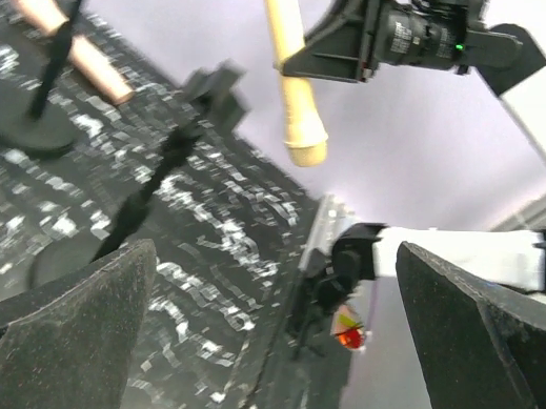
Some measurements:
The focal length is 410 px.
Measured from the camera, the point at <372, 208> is 0.875 meters away.
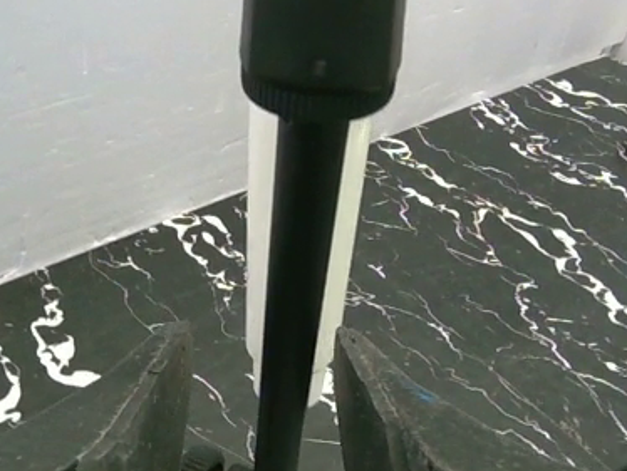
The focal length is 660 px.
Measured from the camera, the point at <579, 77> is 0.764 meters away.
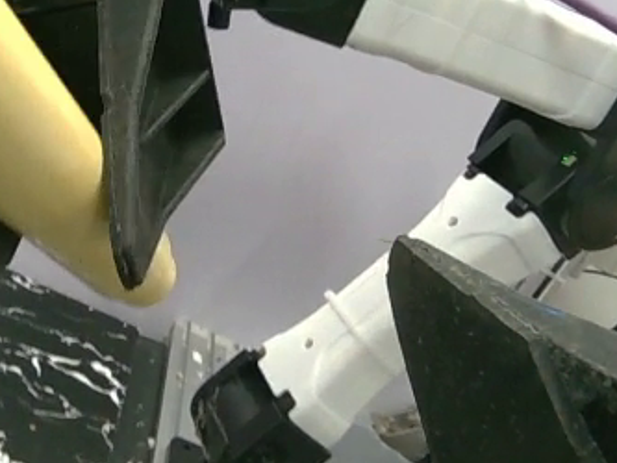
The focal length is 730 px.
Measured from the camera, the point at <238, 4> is 0.291 meters away.
